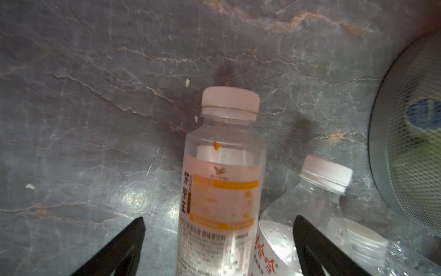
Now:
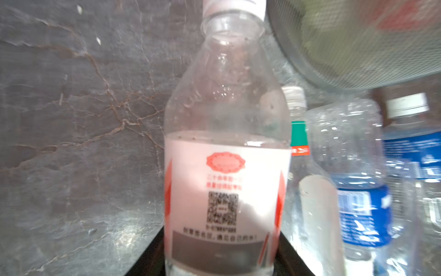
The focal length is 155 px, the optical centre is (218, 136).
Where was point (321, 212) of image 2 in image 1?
out of view
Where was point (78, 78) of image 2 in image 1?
[169, 152]
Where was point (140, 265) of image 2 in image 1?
on the gripper
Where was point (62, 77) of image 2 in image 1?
[155, 149]
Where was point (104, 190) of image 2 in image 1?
[163, 259]
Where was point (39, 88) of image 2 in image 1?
[133, 156]
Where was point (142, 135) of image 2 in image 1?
hidden
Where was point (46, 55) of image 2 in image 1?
[147, 125]
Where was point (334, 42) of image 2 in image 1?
out of view
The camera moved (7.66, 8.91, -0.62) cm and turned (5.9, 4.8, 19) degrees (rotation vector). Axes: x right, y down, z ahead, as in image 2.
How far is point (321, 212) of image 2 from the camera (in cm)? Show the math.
In image 1: out of view, so can't triangulate
Estimated depth ≈ 12.8 cm
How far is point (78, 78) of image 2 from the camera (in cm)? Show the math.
In image 1: (169, 152)
Lens distortion: small
Corrected for the turn = (169, 152) rotated by (-5.9, -4.8, -19) degrees = (164, 187)
Parallax in y = 187 - 78 = 109 px
Pixels from centre = 187 - 136 = 51 px
Depth = (focal length · move down - pixels from centre · move ahead) / parallax = (155 · 8.91 - 51 · (-0.62)) / 109 = (1381.05 - (-31.62)) / 109 = 1412.67 / 109 = 13.0 cm
